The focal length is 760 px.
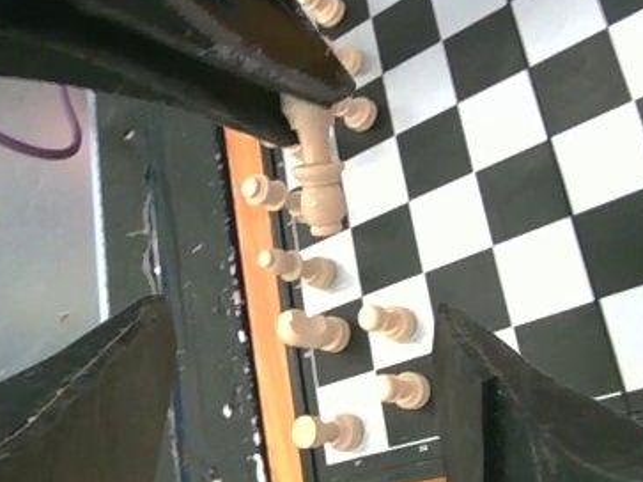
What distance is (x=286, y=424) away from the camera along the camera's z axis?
0.406 meters

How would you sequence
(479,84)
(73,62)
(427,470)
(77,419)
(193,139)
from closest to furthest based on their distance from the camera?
1. (77,419)
2. (73,62)
3. (427,470)
4. (479,84)
5. (193,139)

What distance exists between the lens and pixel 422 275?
1.127 feet

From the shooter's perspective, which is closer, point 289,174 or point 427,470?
point 427,470

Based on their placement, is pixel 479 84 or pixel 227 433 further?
pixel 227 433

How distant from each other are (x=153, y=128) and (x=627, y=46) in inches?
13.16

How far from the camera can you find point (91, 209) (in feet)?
1.842

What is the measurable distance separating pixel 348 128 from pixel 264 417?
162 mm

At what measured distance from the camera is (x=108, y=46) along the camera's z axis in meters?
0.184

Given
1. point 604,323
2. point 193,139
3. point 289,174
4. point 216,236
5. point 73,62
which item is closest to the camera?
point 73,62

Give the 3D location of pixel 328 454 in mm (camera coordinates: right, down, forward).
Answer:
(3, 100, 357)

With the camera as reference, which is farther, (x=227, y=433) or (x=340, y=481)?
(x=227, y=433)

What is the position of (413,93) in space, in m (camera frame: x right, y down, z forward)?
(0.045, -0.072, 0.367)

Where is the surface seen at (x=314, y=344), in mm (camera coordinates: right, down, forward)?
(-3, 48, 352)

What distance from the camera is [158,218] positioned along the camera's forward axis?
1.670 ft

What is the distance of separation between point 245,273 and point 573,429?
14.71 inches

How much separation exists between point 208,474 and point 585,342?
239 mm

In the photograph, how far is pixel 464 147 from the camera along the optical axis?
1.124ft

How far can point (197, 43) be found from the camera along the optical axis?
0.595 ft

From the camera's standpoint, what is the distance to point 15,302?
0.606m

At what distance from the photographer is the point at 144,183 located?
527 mm

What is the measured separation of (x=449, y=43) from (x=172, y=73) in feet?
0.653

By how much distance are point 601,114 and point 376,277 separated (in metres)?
0.124
